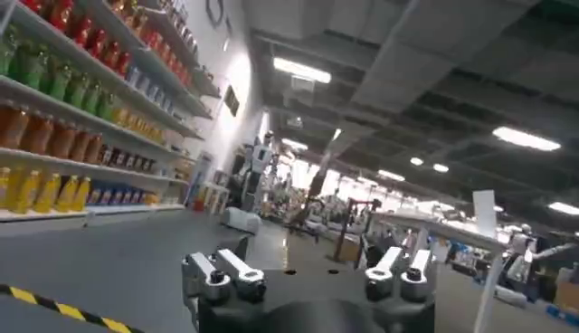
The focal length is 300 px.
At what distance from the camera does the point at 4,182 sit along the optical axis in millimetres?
1567

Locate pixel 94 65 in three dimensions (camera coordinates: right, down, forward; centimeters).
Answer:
(-124.9, -67.1, 186.4)

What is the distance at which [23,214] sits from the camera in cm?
173.5

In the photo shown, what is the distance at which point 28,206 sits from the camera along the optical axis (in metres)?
1.743

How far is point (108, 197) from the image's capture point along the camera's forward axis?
2.728m

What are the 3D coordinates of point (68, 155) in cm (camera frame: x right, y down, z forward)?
(-151.5, -11.6, 199.8)

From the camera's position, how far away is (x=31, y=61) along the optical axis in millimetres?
1478

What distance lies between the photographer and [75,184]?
6.850ft

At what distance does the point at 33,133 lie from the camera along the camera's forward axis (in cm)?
170.1

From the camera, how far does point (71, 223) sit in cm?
209.6

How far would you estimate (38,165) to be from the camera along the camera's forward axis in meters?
1.795
